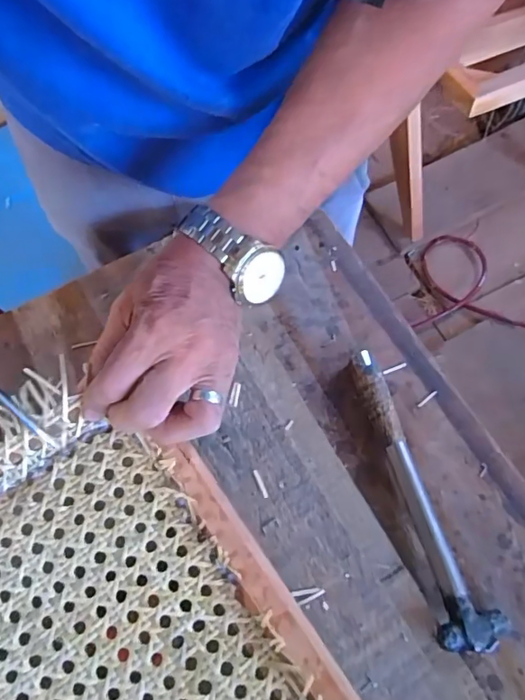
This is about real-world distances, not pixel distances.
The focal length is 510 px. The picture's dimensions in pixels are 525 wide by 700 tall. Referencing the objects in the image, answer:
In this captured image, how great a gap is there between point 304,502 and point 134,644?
0.441 feet

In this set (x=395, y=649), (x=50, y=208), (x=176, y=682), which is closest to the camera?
(x=176, y=682)

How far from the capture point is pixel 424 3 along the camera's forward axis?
0.288m

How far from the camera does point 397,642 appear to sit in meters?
0.319

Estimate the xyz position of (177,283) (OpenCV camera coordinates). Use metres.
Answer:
(-0.053, -0.041, 0.312)

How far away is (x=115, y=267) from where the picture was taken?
1.694ft

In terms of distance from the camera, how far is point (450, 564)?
381 mm

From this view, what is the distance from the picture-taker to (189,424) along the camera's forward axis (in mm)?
304

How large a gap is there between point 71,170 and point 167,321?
31.9 centimetres

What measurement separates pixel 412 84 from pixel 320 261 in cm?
22.0

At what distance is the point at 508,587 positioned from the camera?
39.7 cm

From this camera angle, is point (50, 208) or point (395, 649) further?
point (50, 208)

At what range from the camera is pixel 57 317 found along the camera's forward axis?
49.9 centimetres

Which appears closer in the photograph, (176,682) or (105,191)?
(176,682)

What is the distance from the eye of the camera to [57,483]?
0.323 metres

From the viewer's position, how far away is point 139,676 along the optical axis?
28.1 centimetres

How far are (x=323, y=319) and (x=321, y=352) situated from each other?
3.3 centimetres

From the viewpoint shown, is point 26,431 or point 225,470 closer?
point 26,431

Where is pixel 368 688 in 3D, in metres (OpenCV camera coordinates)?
(0.064, 0.206, 0.308)

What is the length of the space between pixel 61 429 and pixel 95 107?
8.11 inches

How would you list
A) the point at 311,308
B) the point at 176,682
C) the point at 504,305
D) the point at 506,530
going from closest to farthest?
the point at 176,682
the point at 506,530
the point at 311,308
the point at 504,305

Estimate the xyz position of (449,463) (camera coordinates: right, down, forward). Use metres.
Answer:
(0.160, 0.097, 0.433)

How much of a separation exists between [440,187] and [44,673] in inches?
58.16
